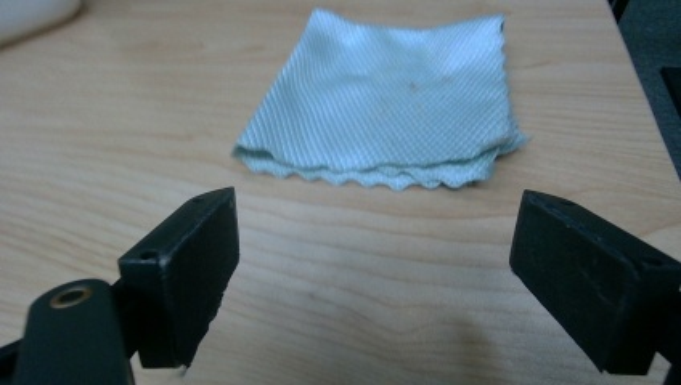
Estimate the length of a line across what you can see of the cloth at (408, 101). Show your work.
True span ≈ 12.1 cm
Opposite edges: (266, 96), (510, 105)
Apparent span = √((510 - 266)² + (105 - 96)²) = 244 px
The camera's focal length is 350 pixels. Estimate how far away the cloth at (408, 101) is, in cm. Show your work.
Distance = focal length × true span / apparent span = 350 × 12.1 / 244 = 17.4 cm
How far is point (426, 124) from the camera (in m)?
0.169
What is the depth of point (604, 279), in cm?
6.5
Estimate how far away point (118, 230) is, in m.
0.155
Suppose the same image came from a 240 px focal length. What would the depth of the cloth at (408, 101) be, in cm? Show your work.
Distance = focal length × true span / apparent span = 240 × 12.1 / 244 = 11.9 cm
